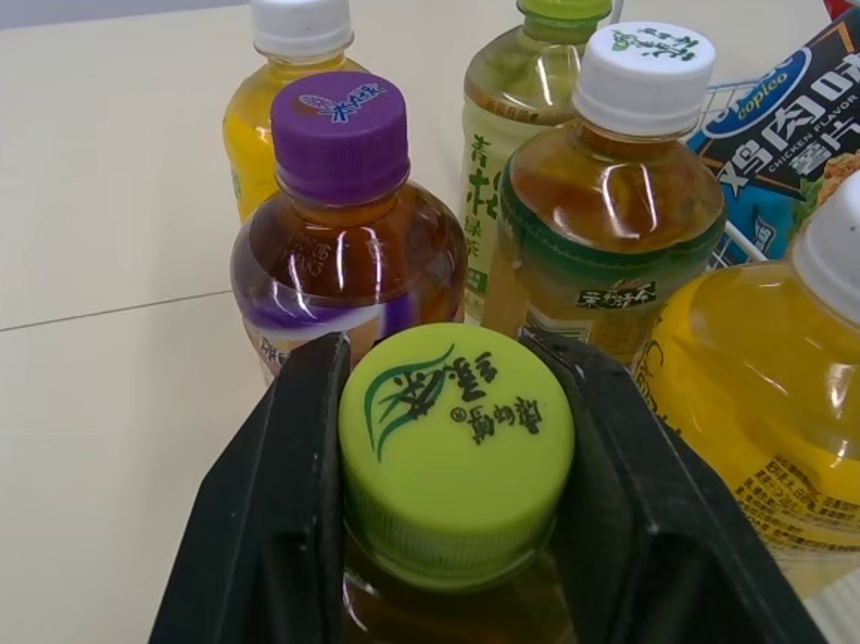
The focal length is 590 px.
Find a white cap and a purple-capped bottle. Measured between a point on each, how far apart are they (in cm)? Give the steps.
White cap: at (646, 72), depth ≈ 12.9 cm
Purple-capped bottle: at (351, 251), depth ≈ 13.3 cm
Gap in the image plane ≈ 7.7 cm
Depth gap = 13.3 - 12.9 = 0.4 cm
Distance = sqrt(gap in the image plane^2 + depth gap^2) = sqrt(7.7^2 + 0.4^2) = 7.7 cm
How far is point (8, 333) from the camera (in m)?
0.284
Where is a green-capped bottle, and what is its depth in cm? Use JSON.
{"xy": [520, 79], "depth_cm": 20.0}
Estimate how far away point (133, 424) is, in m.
0.246
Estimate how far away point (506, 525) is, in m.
0.065
